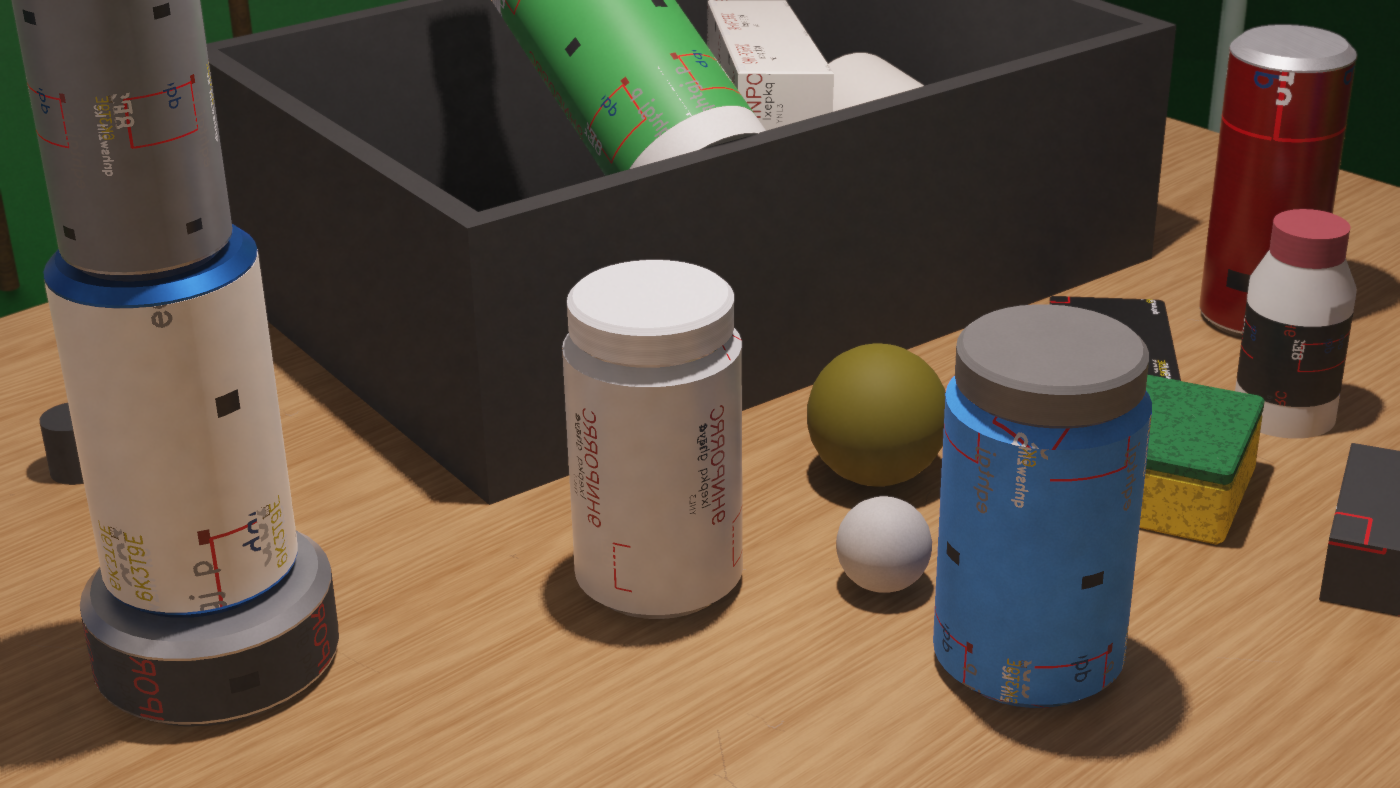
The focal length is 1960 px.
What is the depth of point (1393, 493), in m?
0.723
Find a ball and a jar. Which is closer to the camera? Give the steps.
Ball: pixel (884, 544), depth ≈ 70.1 cm
Jar: pixel (1040, 503), depth ≈ 61.6 cm
Depths: 61.6 < 70.1
Answer: jar
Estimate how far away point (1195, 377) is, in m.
0.864
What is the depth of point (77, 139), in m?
0.574
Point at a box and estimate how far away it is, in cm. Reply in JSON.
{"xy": [770, 60], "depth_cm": 87.9}
